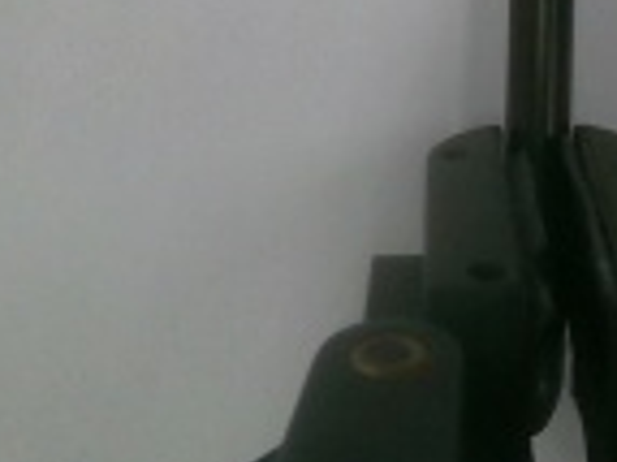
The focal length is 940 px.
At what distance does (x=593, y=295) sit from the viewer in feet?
0.249

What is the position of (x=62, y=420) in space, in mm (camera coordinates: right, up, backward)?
(-28, -22, -117)

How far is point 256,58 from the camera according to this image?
0.366 ft

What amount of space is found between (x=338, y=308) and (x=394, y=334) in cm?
4.3

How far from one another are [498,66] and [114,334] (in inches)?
2.16

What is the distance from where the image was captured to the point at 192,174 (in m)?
0.113

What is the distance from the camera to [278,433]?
0.114m

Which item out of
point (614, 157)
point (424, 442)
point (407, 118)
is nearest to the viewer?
point (424, 442)

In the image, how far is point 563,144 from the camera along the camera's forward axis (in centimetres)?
9.5

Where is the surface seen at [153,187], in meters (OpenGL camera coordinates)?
(-0.018, 0.005, -0.114)

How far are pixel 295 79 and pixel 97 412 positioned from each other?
0.148 feet

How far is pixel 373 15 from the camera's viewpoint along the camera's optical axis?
0.359ft

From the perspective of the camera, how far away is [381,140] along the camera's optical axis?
0.363 feet

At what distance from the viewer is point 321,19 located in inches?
4.34

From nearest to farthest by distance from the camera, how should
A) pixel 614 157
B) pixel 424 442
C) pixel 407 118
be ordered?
1. pixel 424 442
2. pixel 614 157
3. pixel 407 118

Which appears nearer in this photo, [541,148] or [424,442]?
[424,442]

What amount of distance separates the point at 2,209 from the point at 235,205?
27 mm

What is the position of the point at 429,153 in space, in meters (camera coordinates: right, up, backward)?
(0.013, 0.008, -0.100)

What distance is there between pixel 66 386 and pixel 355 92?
0.048 meters

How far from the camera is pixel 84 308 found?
11.6 cm

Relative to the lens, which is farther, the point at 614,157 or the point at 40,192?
the point at 40,192

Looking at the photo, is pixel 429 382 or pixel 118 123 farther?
pixel 118 123

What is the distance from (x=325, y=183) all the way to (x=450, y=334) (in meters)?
0.042
